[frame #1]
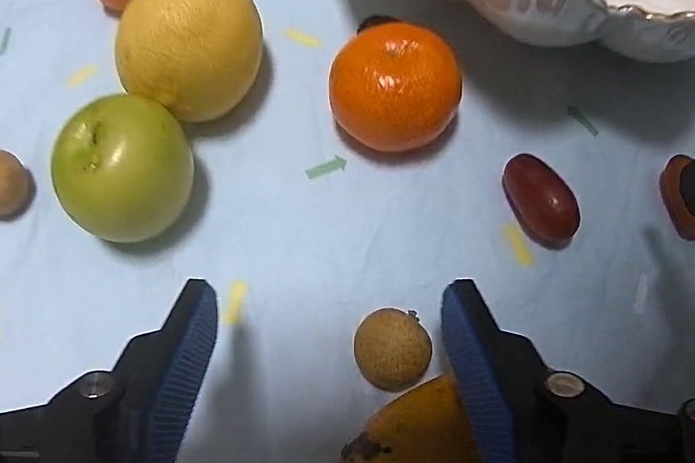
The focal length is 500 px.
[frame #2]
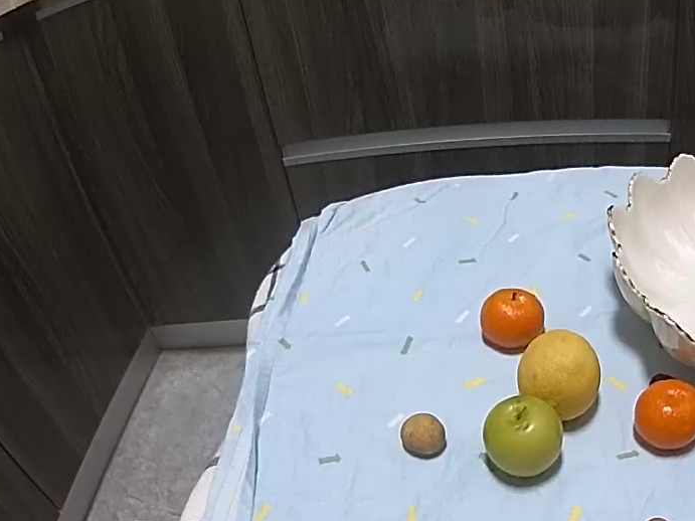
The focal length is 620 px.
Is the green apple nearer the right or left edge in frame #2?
Right
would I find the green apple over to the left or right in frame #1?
Left
